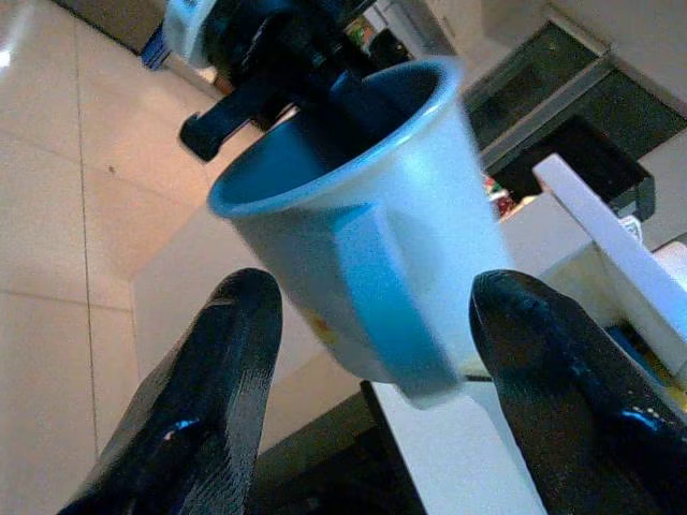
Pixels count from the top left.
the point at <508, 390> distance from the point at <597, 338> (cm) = 2.5
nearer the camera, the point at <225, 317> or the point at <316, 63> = point at <225, 317>
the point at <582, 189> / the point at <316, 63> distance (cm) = 49.3
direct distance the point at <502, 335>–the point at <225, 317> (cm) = 5.3
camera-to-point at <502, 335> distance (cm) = 8.6
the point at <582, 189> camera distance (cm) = 53.9
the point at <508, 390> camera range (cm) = 8.6
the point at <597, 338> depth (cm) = 6.7
